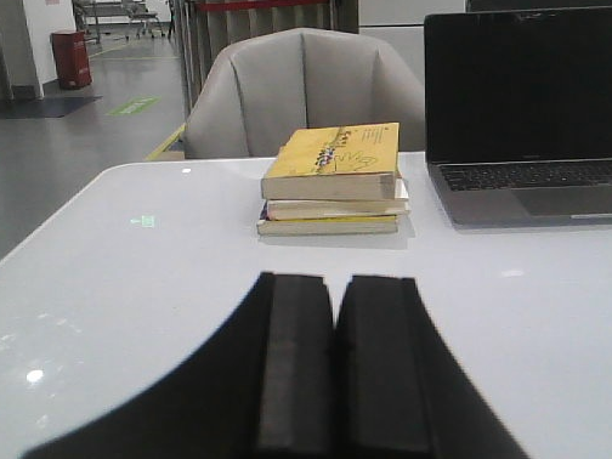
Of point (x=142, y=381) and point (x=302, y=375), which one is farther from the camera?
Answer:
point (x=142, y=381)
Of point (x=604, y=45) and point (x=255, y=243), which one is farther from the camera?
Answer:
point (x=604, y=45)
Of point (x=67, y=368) and point (x=363, y=55), which one is farther from the camera?
Answer:
point (x=363, y=55)
Estimate the distance between the camera and point (x=310, y=421). Report lengths in cm. Digits only.
Answer:
7.8
